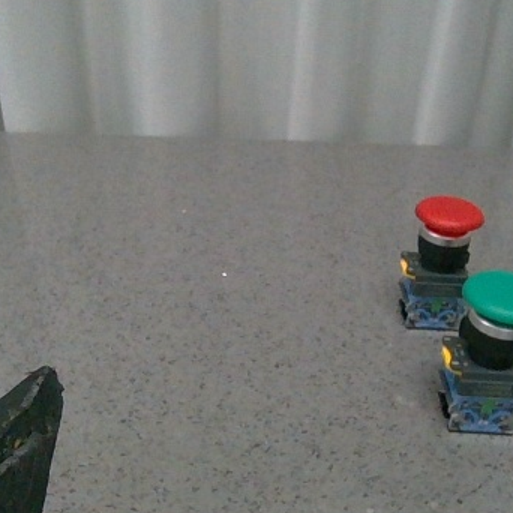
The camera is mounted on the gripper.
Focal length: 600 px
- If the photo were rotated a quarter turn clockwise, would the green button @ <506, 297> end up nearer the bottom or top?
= bottom
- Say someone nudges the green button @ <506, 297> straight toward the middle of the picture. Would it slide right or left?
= left
